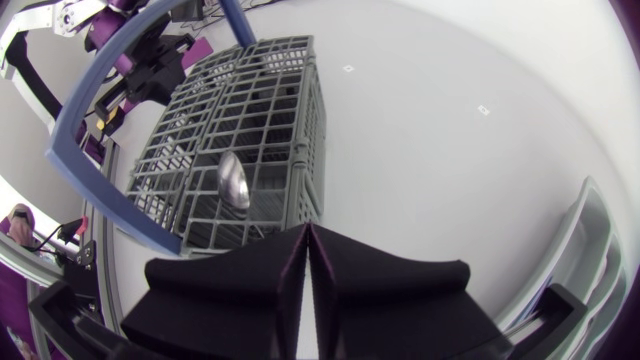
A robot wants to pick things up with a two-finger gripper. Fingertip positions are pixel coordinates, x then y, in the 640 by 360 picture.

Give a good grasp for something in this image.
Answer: [[207, 178], [262, 173]]

